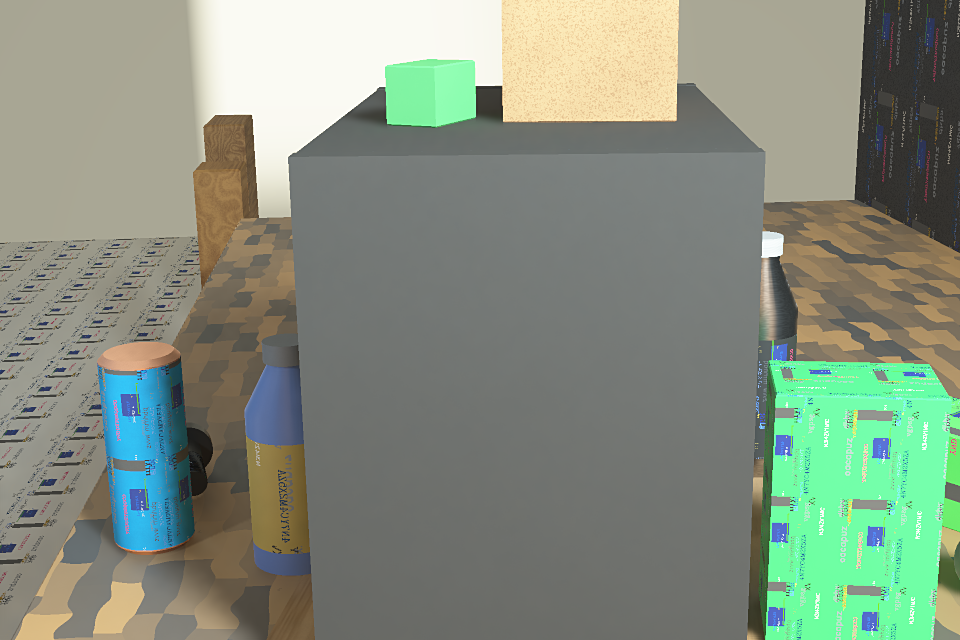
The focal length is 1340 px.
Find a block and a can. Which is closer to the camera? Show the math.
Block: pixel (430, 92), depth: about 73.1 cm
Can: pixel (146, 447), depth: about 86.6 cm
Compare the depths: 73.1 < 86.6
Answer: block
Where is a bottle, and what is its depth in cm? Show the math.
Location: (278, 462)
Edges: (269, 336), (282, 574)
Apparent span = sqrt((282 - 269)^2 + (574 - 336)^2) = 238 px
Actual span: about 15.2 cm
Depth = focal length * actual span / apparent span = 1340 * 15.2 / 238 = 85.6 cm
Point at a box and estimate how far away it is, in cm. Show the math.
Location: (852, 500)
Edges: (762, 498), (943, 505)
Apparent span = sqrt((943 - 762)^2 + (505 - 498)^2) = 181 px
Actual span: about 9.6 cm
Depth = focal length * actual span / apparent span = 1340 * 9.6 / 181 = 71.1 cm
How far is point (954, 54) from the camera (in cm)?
170.6
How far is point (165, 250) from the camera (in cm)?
515.6
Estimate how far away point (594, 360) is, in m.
0.655
